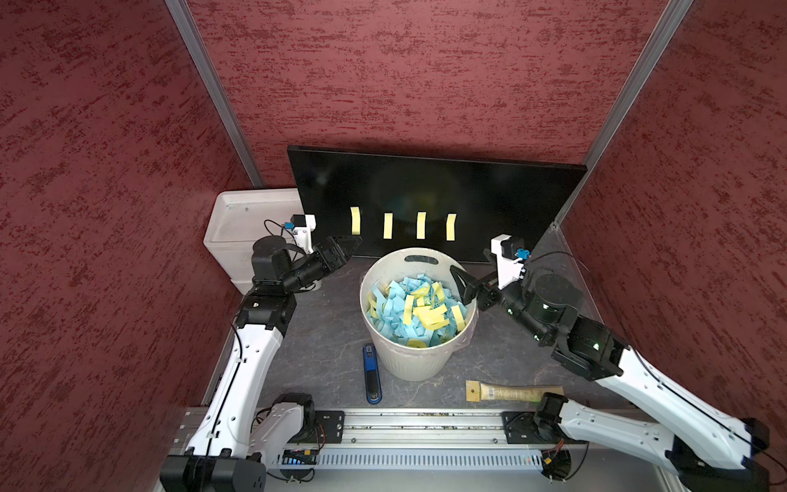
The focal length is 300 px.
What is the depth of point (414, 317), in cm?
71.2
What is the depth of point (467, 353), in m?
0.881
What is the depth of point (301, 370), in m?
0.845
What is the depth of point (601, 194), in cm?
101.7
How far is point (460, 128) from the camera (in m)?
0.967
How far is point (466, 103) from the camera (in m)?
0.899
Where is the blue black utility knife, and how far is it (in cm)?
(370, 361), 83.0 cm
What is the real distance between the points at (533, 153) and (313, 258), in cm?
84.8
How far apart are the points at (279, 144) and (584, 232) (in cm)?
114.4
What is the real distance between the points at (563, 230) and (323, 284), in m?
1.005
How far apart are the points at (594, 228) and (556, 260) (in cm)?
16.8
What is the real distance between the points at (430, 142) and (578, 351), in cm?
77.3
